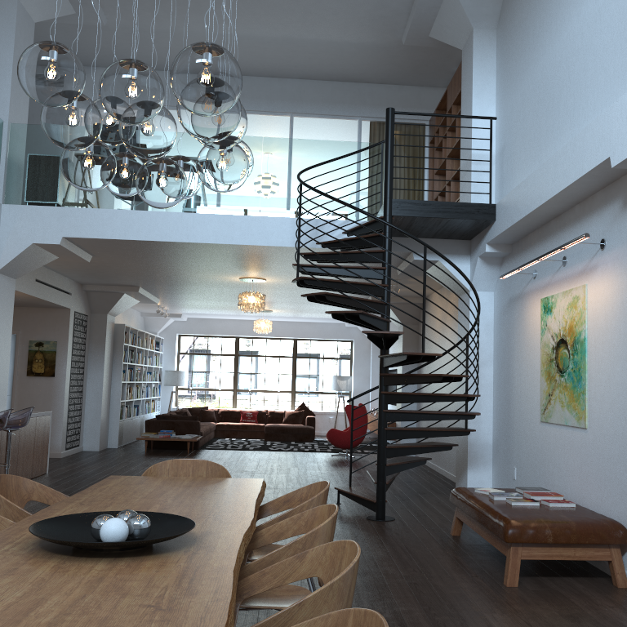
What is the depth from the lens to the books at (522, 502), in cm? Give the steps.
Edges: (506, 501), (540, 503)
True span across the line of sight ≈ 27.3 cm
Span in the image = √((540 - 506)² + (503 - 501)²) = 34 px
Focal length ≈ 720 px
Distance from the camera = focal length × true span / span in the image = 720 × 27.3 / 34 = 578.1 cm
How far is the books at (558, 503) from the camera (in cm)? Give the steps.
Edges: (540, 503), (575, 504)
True span across the line of sight ≈ 28.0 cm
Span in the image = √((575 - 540)² + (504 - 503)²) = 35 px
Distance from the camera = focal length × true span / span in the image = 720 × 28.0 / 35 = 576.0 cm
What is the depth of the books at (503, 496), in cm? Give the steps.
Edges: (489, 497), (522, 494)
True span across the line of sight ≈ 27.7 cm
Span in the image = √((522 - 489)² + (497 - 494)²) = 33 px
Distance from the camera = focal length × true span / span in the image = 720 × 27.7 / 33 = 604.4 cm
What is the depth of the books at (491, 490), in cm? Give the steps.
Edges: (474, 491), (505, 491)
True span across the line of sight ≈ 27.0 cm
Span in the image = 505 - 474 = 31 px
Distance from the camera = focal length × true span / span in the image = 720 × 27.0 / 31 = 627.1 cm
